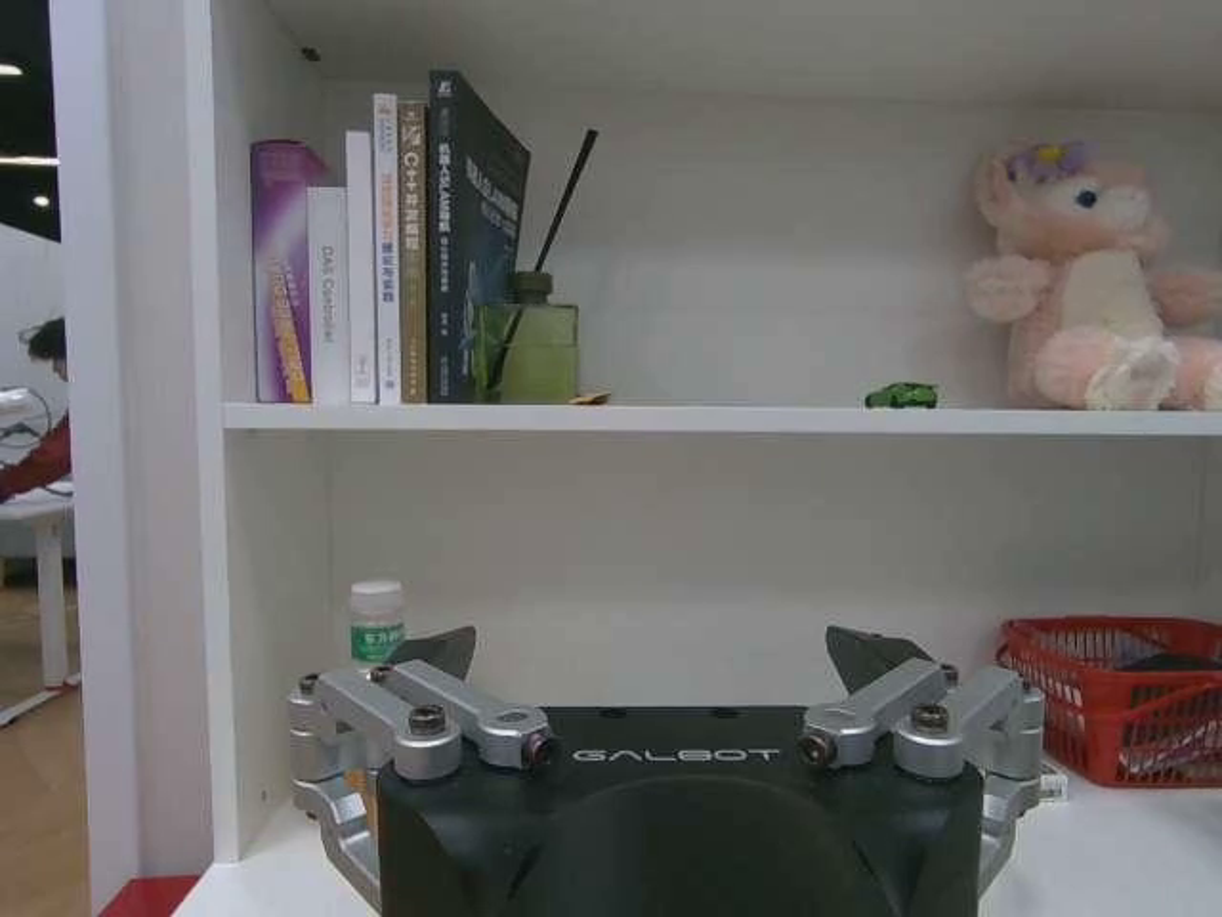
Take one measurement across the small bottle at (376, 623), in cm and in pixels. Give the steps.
True span ≈ 4.0 cm
Opposite edges: (350, 623), (403, 623)
Span in the image = 403 - 350 = 53 px
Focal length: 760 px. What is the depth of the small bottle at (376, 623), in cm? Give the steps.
Distance = focal length · true span / span in the image = 760 · 4.0 / 53 = 57.4 cm
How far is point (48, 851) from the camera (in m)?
1.837
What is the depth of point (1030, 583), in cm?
83.4
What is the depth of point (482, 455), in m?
0.783
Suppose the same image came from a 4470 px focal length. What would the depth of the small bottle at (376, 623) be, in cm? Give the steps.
Distance = focal length · true span / span in the image = 4470 · 4.0 / 53 = 337.4 cm
